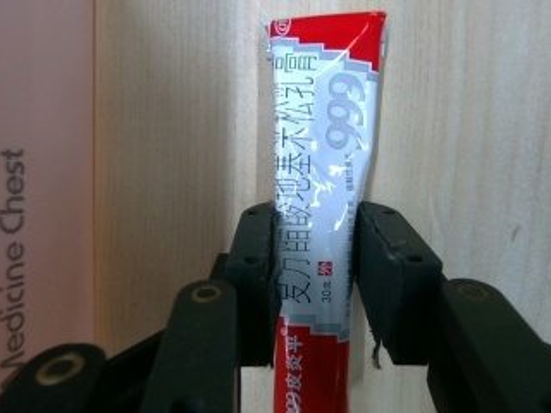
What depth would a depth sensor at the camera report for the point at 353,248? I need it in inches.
3.6
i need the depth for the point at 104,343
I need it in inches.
5.0
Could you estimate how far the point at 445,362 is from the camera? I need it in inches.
2.4
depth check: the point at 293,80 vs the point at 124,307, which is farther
point at 124,307
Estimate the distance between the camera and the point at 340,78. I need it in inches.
3.5
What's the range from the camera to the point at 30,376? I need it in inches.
2.1
